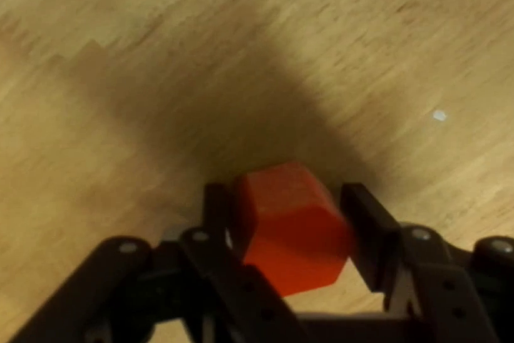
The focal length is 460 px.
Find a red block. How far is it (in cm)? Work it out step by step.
Position in the image: (293, 239)
Opposite edges: (274, 166), (307, 291)
Apparent span = sqrt((307 - 274)^2 + (291 - 166)^2) = 129 px
True span ≈ 4.3 cm
Depth = focal length * true span / apparent span = 460 * 4.3 / 129 = 15.3 cm
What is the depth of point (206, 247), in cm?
11.9
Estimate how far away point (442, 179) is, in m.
0.17
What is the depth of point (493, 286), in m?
0.12
